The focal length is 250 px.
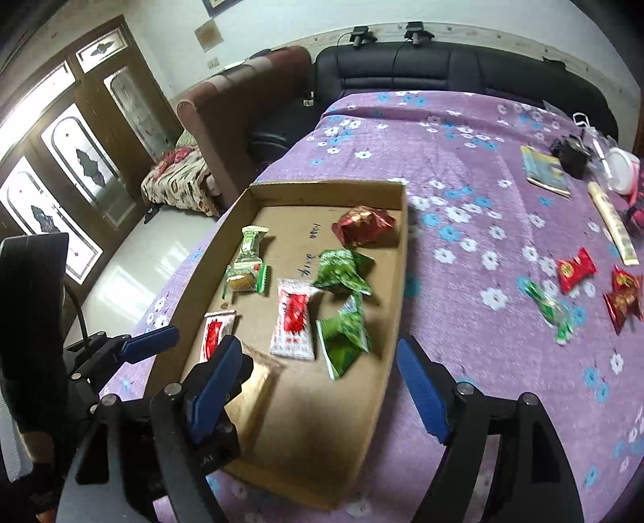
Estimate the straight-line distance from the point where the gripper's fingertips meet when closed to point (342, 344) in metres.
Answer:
0.057

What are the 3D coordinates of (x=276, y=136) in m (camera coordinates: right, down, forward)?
(-0.209, -0.668, 1.087)

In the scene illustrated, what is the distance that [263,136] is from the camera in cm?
112.1

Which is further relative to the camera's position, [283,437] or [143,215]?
[143,215]

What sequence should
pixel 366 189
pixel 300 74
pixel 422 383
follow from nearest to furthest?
pixel 422 383 → pixel 366 189 → pixel 300 74

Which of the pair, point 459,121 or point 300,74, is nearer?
point 459,121

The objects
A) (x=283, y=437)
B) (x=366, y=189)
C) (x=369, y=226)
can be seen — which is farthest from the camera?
(x=366, y=189)

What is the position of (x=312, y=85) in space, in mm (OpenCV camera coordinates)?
(-42, -1165, 1234)

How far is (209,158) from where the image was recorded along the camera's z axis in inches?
45.06

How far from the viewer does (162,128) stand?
221.4cm

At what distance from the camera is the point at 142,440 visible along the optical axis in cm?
6.2

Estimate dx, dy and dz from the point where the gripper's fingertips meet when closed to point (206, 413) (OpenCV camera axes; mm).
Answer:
(-39, 12, -61)

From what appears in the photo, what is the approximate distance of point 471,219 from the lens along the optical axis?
22.9 centimetres

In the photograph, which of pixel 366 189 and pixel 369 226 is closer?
pixel 369 226

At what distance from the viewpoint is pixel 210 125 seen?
3.159 ft

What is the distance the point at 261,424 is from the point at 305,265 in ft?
0.522

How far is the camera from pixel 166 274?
1587mm

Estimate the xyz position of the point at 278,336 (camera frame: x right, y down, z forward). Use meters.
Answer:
(-0.033, 0.053, 0.197)

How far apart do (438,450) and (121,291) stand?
2.422 meters

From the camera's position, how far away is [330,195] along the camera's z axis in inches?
11.20

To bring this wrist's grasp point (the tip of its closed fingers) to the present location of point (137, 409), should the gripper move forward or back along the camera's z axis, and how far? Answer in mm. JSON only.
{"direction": "back", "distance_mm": 67}

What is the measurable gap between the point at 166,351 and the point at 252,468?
0.460 feet

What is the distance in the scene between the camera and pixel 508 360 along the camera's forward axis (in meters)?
0.150

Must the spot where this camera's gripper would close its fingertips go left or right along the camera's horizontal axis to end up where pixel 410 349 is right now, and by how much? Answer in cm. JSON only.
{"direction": "right", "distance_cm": 3.9}

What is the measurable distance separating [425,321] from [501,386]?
0.090 meters

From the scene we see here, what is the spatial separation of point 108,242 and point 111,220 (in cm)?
24.8

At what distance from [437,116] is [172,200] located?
2088 mm
